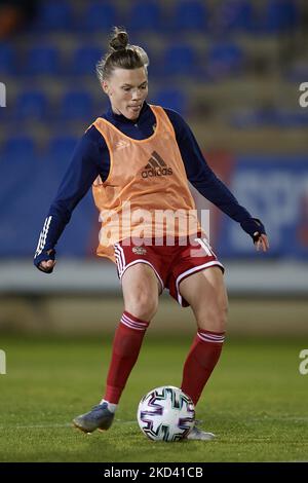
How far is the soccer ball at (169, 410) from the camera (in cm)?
562.1
